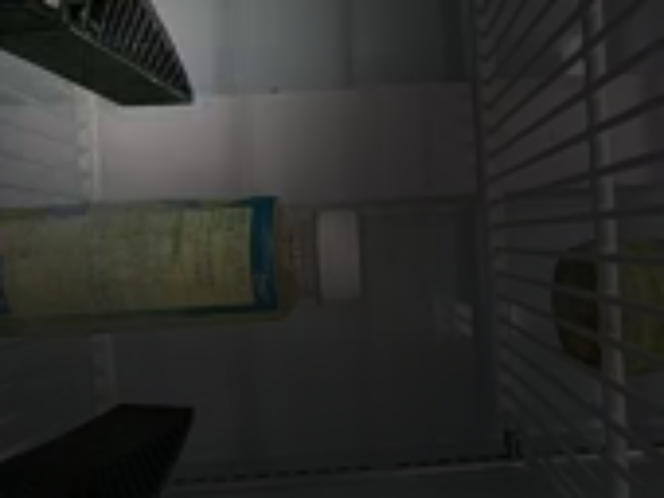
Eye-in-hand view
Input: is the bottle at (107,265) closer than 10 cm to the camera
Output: No
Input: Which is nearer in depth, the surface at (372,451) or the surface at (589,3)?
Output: Between the surface at (372,451) and the surface at (589,3), the one that comes first in depth is the surface at (589,3).
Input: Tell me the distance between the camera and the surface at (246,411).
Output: The image puts the surface at (246,411) at a depth of 39 cm.
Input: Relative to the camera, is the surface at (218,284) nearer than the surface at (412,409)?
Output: Yes
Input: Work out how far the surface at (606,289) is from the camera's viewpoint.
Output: The surface at (606,289) lies at roughly 20 cm from the camera.
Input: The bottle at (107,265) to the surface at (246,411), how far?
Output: The straight-line distance between the bottle at (107,265) and the surface at (246,411) is 22 cm.
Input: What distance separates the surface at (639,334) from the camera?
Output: From the viewpoint of this photo, the surface at (639,334) is 20 cm away.
